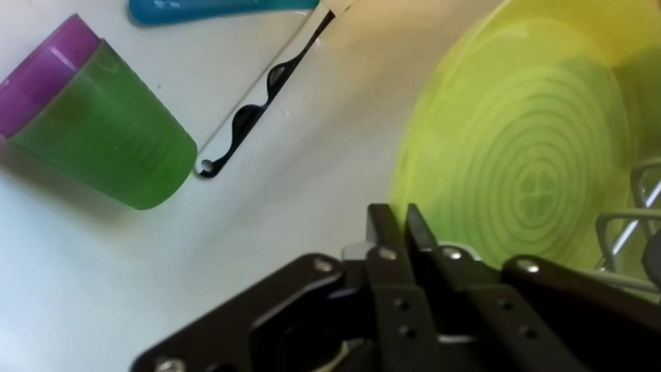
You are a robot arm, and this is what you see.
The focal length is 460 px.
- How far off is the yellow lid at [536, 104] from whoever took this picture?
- roughly 0.204 meters
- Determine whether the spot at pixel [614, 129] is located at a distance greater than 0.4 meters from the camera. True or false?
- false
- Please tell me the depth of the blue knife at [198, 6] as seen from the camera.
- roughly 0.321 meters
